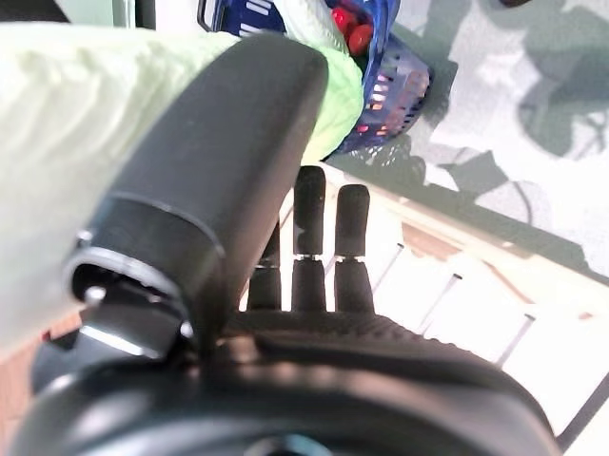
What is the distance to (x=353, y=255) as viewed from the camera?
0.391 feet

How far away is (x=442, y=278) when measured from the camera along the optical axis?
344 millimetres

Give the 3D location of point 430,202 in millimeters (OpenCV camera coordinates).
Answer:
(355, -62, 680)

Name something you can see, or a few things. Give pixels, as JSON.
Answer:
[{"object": "cabbage", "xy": [57, 142]}]

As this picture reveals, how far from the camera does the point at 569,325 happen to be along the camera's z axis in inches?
10.43

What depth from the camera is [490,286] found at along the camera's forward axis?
0.31m

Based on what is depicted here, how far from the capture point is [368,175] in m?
0.79

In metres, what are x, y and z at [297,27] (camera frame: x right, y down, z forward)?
(0.031, -0.360, 0.511)

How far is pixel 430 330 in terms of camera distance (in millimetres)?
346

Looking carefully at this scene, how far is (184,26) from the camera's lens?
4.701 feet

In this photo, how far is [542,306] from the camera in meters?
0.28
